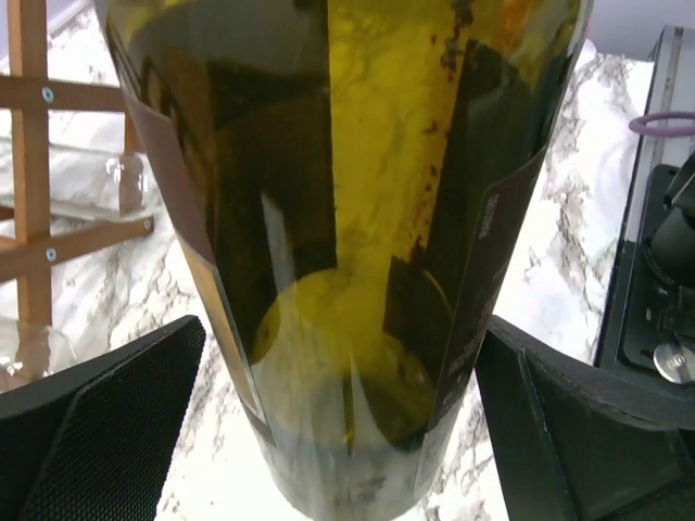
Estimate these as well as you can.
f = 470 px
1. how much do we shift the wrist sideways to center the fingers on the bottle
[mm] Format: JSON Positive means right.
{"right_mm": 5}
